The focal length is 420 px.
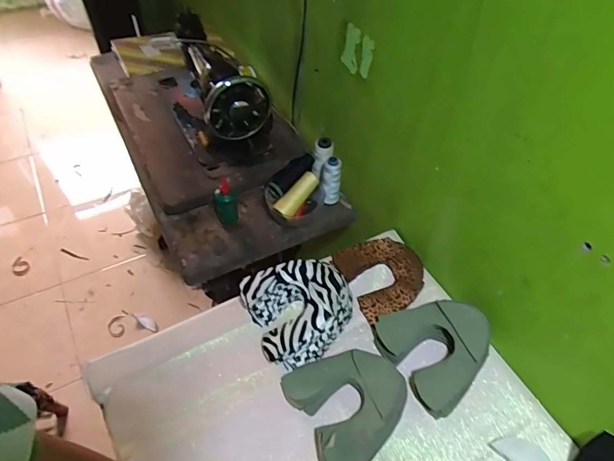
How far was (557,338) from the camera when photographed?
600 mm

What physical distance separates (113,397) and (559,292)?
0.67 m

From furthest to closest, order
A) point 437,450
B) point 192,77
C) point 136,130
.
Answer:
1. point 192,77
2. point 136,130
3. point 437,450

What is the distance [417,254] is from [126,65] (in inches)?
37.14

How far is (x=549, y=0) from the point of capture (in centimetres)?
44.1

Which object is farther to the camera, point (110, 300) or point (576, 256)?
point (110, 300)

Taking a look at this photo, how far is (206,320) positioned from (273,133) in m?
0.55

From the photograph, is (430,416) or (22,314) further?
(22,314)

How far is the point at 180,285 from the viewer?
5.329ft

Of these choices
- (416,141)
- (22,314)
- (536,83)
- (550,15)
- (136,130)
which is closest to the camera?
(550,15)

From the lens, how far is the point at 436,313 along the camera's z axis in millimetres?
708

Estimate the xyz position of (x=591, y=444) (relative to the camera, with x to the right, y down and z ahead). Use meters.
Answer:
(0.400, 0.300, 0.574)

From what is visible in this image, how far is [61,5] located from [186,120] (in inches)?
75.26

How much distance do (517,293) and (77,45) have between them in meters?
2.62

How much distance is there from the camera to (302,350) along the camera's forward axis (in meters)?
0.68

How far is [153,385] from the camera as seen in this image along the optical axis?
2.157 ft

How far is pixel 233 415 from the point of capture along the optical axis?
64.2 cm

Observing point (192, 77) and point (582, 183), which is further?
point (192, 77)

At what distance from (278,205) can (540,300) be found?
1.611 ft

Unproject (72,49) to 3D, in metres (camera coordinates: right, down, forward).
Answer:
(-1.299, -1.000, 2.377)

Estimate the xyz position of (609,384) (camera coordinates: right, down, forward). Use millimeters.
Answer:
(402, 203, 540)

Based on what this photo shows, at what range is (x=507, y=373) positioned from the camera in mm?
711

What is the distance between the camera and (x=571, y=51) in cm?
44.4
